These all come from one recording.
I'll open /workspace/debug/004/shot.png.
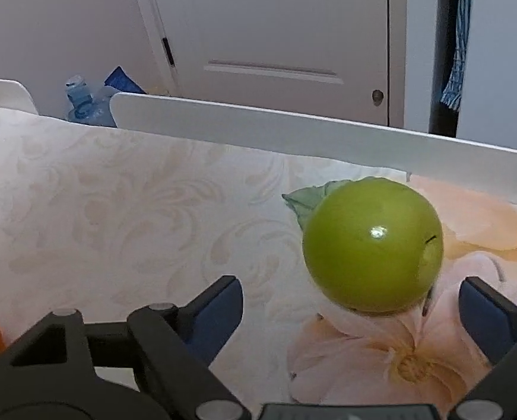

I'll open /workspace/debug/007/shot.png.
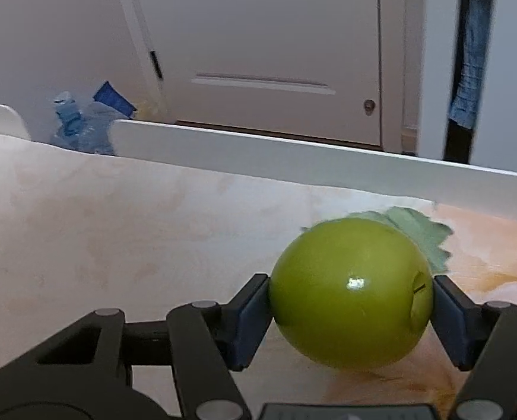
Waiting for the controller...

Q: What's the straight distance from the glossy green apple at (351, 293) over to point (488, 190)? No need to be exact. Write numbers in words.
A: Four inches.
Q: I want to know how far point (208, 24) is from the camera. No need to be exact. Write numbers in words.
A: Forty-eight inches.
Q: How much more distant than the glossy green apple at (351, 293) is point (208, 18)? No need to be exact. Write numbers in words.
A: Forty-three inches.
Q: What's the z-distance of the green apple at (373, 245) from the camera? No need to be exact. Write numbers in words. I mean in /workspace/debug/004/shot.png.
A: Six inches.
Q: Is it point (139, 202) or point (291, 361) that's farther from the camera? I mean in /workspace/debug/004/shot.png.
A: Point (139, 202).
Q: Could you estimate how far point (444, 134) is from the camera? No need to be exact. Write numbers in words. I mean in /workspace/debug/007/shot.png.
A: Ten inches.
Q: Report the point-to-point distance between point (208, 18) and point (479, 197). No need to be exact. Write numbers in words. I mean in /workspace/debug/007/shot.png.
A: Forty-six inches.
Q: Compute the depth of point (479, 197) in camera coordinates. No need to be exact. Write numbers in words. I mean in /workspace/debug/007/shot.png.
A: Seven inches.
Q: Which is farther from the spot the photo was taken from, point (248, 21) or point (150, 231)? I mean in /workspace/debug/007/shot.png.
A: Point (248, 21).
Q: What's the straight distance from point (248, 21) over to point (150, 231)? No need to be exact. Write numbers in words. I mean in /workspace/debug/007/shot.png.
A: Forty-two inches.
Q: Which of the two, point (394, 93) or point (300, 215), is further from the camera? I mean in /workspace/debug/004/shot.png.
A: Point (394, 93).
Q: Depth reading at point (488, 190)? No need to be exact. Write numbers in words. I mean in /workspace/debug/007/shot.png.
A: Seven inches.
